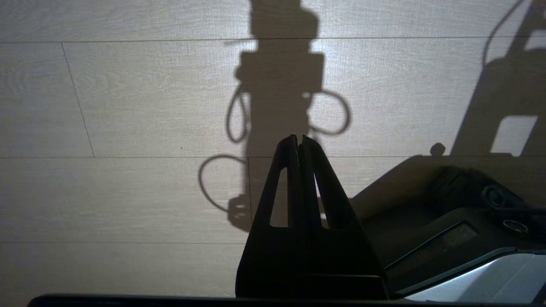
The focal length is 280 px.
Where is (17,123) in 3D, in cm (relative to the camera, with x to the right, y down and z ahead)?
(-48.0, -6.0, 51.1)

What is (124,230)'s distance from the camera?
598 mm

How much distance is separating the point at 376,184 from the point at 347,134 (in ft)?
0.401

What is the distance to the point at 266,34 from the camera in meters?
0.436

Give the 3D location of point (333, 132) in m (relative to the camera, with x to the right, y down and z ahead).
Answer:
(0.104, -0.043, 0.495)

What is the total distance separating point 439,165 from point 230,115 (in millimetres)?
395

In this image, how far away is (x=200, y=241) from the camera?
23.70 inches

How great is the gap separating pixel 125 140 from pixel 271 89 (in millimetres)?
289

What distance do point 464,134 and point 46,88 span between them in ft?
2.439

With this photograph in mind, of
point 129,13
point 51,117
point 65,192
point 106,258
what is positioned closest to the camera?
point 129,13

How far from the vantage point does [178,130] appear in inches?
19.76

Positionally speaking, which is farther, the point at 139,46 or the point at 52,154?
the point at 52,154

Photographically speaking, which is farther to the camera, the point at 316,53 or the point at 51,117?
the point at 51,117

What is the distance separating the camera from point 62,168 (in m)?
0.544

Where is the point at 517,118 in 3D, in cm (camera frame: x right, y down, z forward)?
(41.8, -6.6, 47.7)

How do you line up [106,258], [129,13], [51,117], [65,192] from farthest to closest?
[106,258] > [65,192] > [51,117] > [129,13]

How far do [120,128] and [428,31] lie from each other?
1.784ft

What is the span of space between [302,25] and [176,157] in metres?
0.321

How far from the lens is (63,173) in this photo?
548mm

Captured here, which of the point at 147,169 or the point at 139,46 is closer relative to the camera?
the point at 139,46

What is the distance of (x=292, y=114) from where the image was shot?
0.485 m

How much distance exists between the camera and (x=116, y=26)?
0.438 meters

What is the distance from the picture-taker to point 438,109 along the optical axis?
47.4 centimetres
